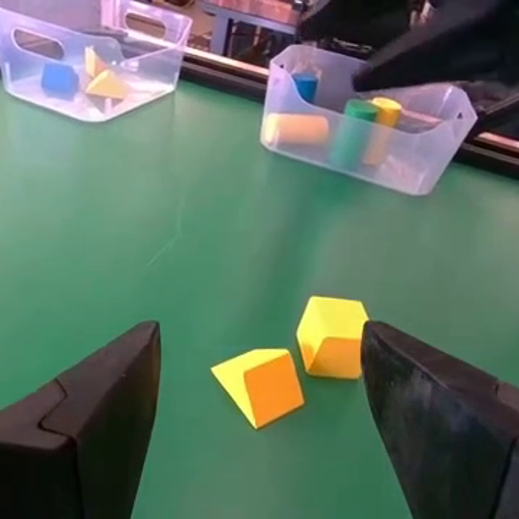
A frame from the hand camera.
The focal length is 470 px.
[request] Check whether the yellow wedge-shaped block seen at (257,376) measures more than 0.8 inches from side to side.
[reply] yes
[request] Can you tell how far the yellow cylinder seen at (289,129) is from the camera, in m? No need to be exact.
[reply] about 0.46 meters
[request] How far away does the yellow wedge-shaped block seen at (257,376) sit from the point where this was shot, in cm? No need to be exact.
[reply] about 22 centimeters
